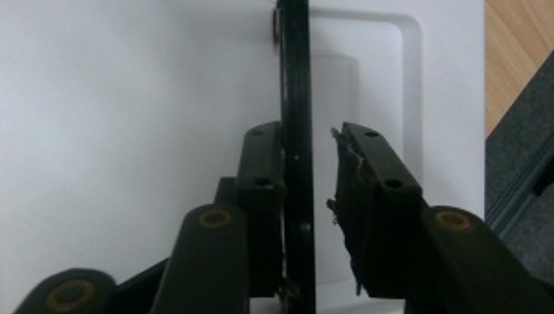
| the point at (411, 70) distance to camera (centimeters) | 18.3 |
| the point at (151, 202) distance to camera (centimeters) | 14.7 |
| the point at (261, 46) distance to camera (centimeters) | 15.6 |
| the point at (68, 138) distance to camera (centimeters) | 13.5 |
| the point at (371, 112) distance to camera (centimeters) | 17.8 |
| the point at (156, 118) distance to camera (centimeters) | 14.5 |
